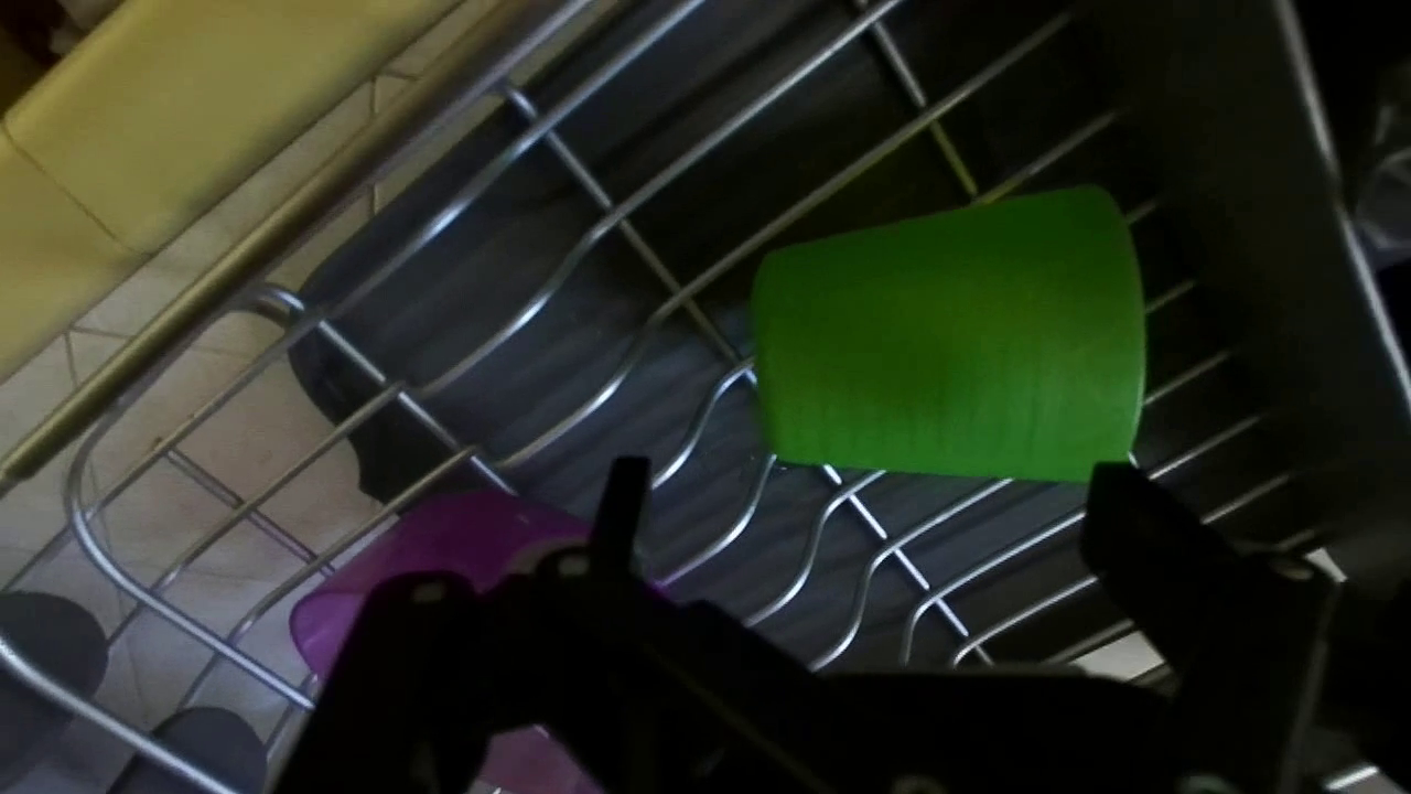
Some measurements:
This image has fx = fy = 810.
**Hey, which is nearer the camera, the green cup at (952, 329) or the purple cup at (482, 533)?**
green cup

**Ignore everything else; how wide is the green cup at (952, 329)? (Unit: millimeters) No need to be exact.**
85

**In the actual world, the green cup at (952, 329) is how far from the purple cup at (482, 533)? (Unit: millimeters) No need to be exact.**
138

